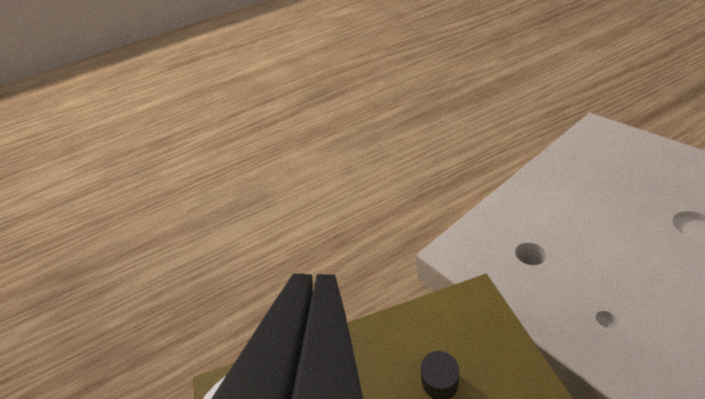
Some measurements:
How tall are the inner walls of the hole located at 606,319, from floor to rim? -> 0.4 cm
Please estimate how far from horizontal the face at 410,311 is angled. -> 0°
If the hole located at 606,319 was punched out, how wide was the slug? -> 0.7 cm
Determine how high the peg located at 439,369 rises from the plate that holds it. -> 0.8 cm
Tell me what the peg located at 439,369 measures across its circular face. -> 1.1 cm
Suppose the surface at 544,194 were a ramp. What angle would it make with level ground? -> 0°
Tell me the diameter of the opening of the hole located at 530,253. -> 1.3 cm
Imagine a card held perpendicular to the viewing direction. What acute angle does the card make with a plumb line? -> 43°
